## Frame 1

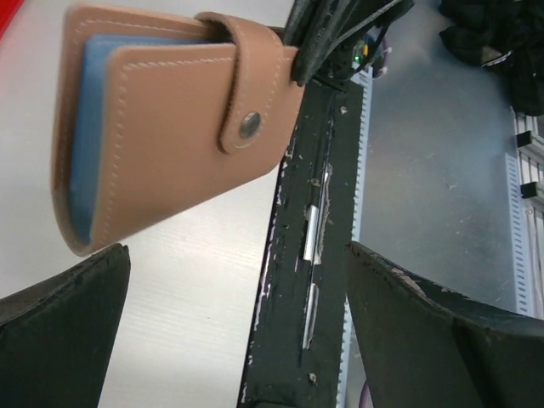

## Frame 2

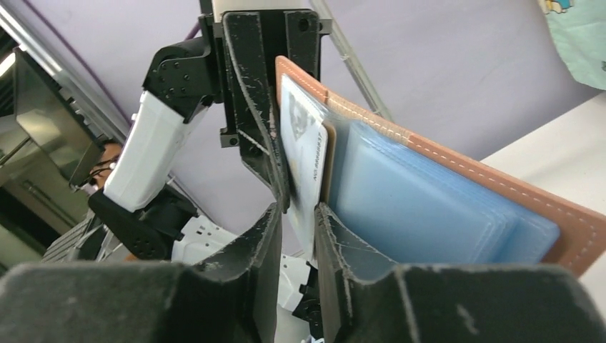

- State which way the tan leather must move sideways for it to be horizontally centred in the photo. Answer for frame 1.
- Right.
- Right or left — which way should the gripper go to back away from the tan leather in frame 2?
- Left.
